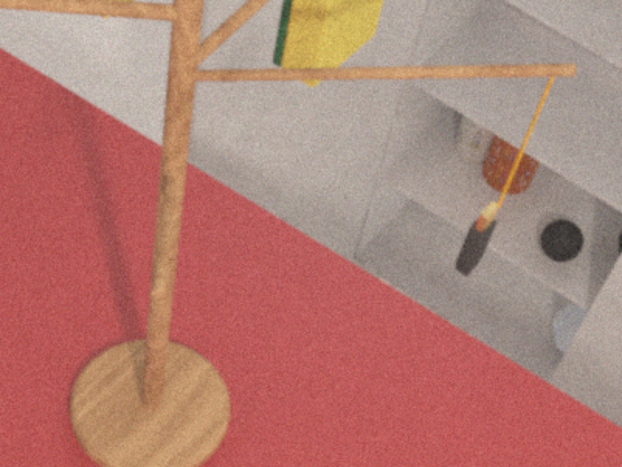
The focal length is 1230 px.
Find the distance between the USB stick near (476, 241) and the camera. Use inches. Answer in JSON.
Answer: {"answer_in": 25}
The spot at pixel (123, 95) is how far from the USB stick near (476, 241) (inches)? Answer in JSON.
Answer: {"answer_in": 68}
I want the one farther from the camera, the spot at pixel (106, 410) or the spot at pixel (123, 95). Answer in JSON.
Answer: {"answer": "spot at pixel (123, 95)"}
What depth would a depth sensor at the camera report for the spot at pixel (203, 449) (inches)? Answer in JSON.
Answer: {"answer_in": 34}
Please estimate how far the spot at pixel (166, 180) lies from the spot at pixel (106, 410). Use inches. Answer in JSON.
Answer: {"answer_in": 10}
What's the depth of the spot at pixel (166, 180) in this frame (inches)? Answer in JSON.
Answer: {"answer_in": 27}
